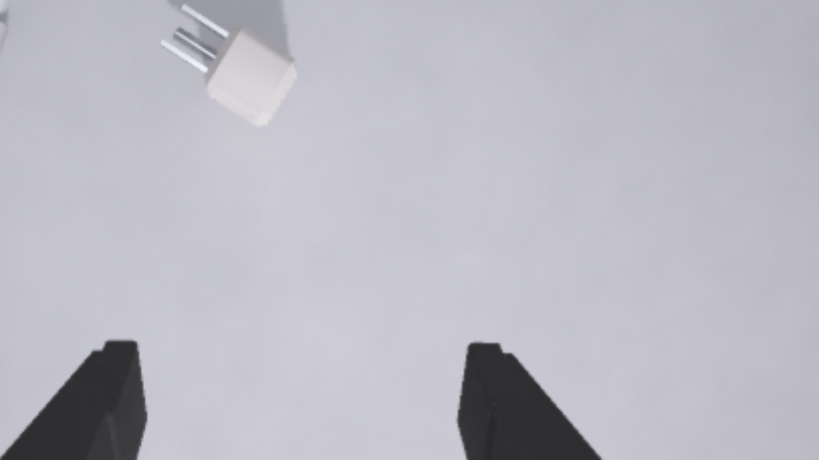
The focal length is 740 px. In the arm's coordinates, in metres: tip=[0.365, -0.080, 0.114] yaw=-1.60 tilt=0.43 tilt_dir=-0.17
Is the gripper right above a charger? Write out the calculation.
Charger: at (239, 69)
Going straight down, the gripper lands at: (279, 284)
Offset right in the picture: about -0.014 m
Offset up in the picture: about 0.070 m
Picture right, in the arm's axes = (cos(yaw), sin(yaw)) = (cos(-1.60), sin(-1.60)) = (-0.029, -1.000)
Picture up, in the arm's axes = (-sin(yaw), cos(yaw)) = (1.000, -0.029)
Move = offset right * picture right + offset up * picture up = -0.014 * (-0.029, -1.000) + 0.070 * (1.000, -0.029) = (0.070, 0.012) m
Target = tip + move = (0.365, -0.080) + (0.070, 0.012) = (0.435, -0.068) m
Length of the move = sqrt(0.070^2 + 0.012^2) = 0.071 m
Lined up (within 0.02 m)? 0.071 >= 0.02, so no
